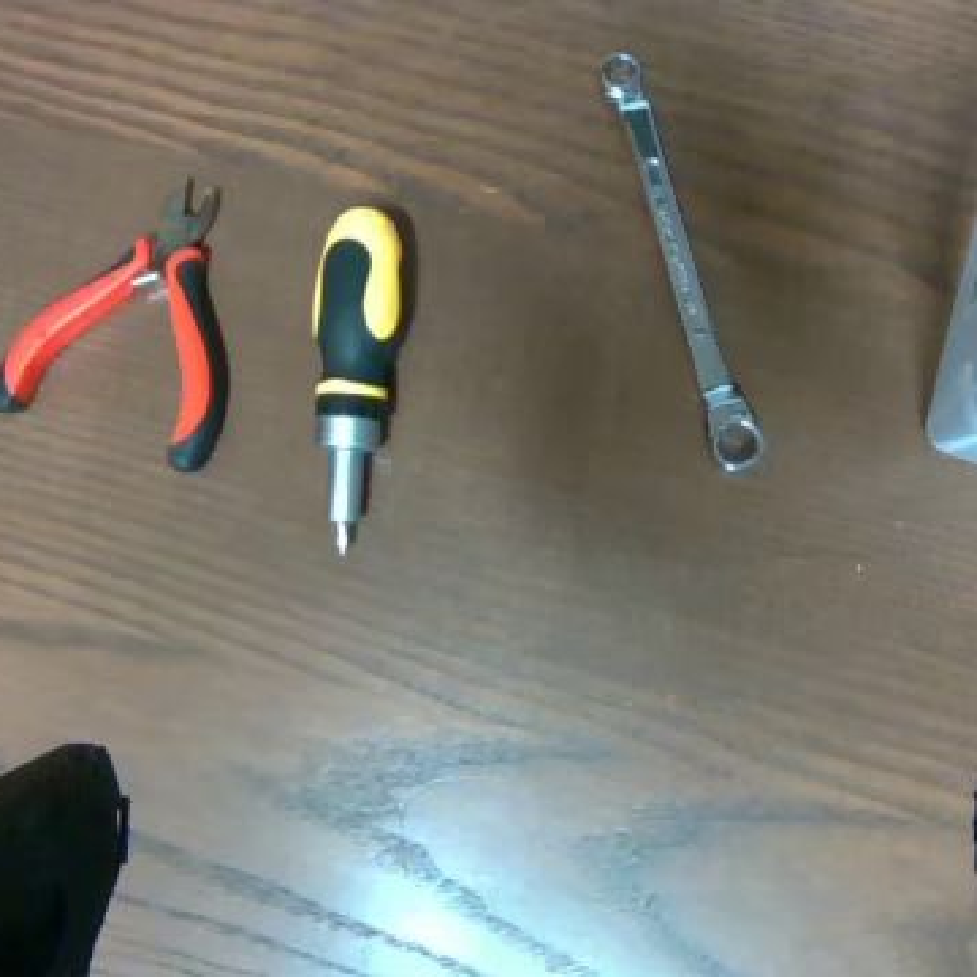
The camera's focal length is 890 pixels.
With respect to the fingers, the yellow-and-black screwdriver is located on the left.
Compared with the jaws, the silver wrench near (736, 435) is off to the right.
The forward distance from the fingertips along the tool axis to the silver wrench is 22.2 cm.
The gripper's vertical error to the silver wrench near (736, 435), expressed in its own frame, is 4.9 cm down.
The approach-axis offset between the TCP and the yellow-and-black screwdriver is 22.4 cm.
